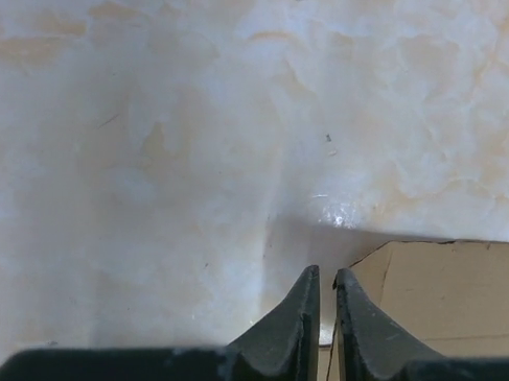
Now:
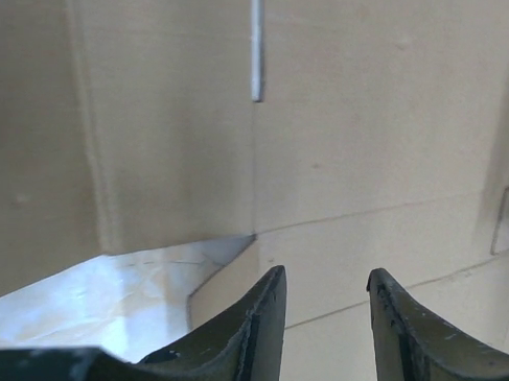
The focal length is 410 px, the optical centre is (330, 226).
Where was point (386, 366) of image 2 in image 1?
on the gripper
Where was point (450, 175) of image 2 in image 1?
out of view
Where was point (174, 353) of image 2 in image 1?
on the gripper
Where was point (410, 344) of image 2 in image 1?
on the gripper
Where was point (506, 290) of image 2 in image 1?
out of view
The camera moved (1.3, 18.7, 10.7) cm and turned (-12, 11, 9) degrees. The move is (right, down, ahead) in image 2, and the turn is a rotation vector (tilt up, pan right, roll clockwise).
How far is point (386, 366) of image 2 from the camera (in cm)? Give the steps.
Match in image 1: it moves with the camera, so can't triangulate
Estimated depth ≈ 11.0 cm
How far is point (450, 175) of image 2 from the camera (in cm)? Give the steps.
Match in image 1: out of view, so can't triangulate
Estimated depth ≈ 26.4 cm
